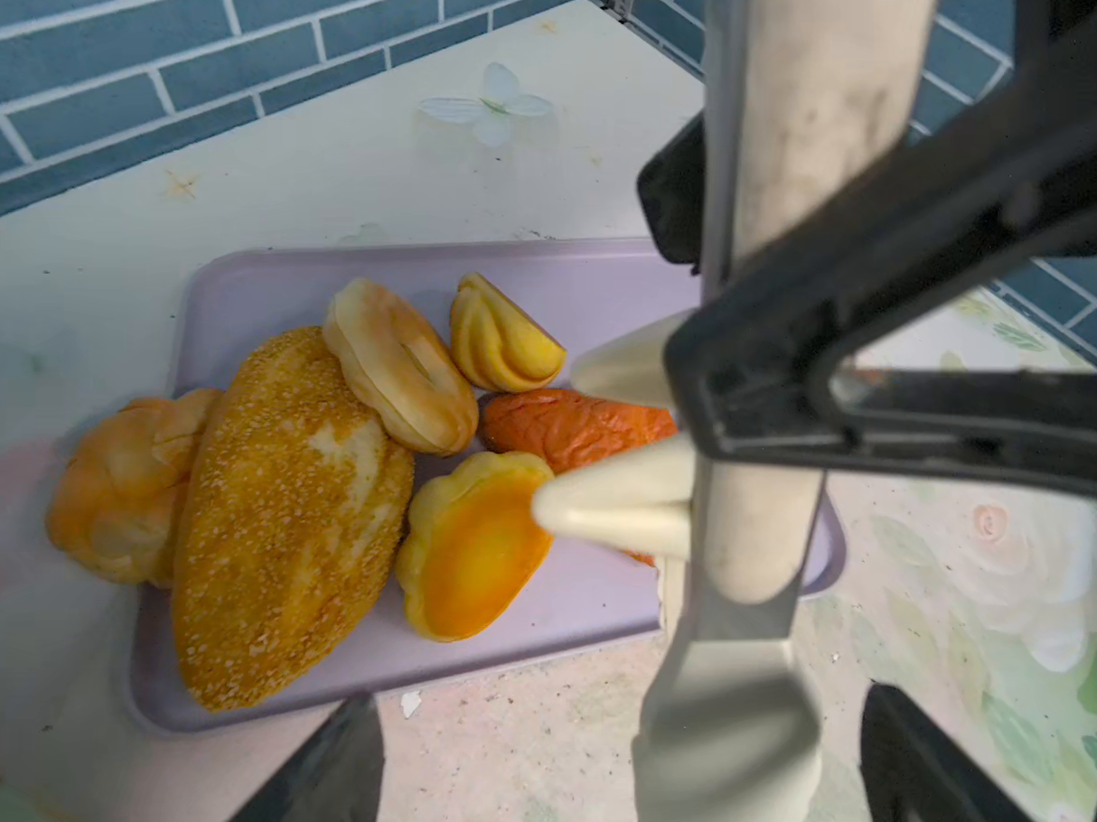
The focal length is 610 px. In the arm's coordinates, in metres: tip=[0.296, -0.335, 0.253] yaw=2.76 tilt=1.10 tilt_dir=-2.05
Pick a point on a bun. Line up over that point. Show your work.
Bun: at (121, 486)
Going straight down, the gripper lands at: (510, 798)
Offset right in the picture ≈ -0.184 m
Offset up in the picture ≈ 0.103 m
Picture right, in the arm's axes = (cos(yaw), sin(yaw)) = (cos(2.76), sin(2.76)) = (-0.928, 0.372)
Picture up, in the arm's axes = (-sin(yaw), cos(yaw)) = (-0.372, -0.928)
Move = offset right * picture right + offset up * picture up = -0.184 * (-0.928, 0.372) + 0.103 * (-0.372, -0.928) = (0.132, -0.164) m
New position = tip + move = (0.296, -0.335) + (0.132, -0.164) = (0.428, -0.499) m
Length of the move = sqrt(0.132^2 + (-0.164)^2) = 0.211 m
Already lined up (within 0.02 m)? 0.211 >= 0.02, so no
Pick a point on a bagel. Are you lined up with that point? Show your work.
Bagel: at (399, 382)
Going straight down, the gripper lands at: (510, 798)
Offset right in the picture ≈ -0.075 m
Offset up in the picture ≈ 0.155 m
Picture right, in the arm's axes = (cos(yaw), sin(yaw)) = (cos(2.76), sin(2.76)) = (-0.928, 0.372)
Picture up, in the arm's axes = (-sin(yaw), cos(yaw)) = (-0.372, -0.928)
Move = offset right * picture right + offset up * picture up = -0.075 * (-0.928, 0.372) + 0.155 * (-0.372, -0.928) = (0.012, -0.172) m
New position = tip + move = (0.296, -0.335) + (0.012, -0.172) = (0.308, -0.507) m
Length of the move = sqrt(0.012^2 + (-0.172)^2) = 0.172 m
Lined up (within 0.02 m)? 0.172 >= 0.02, so no
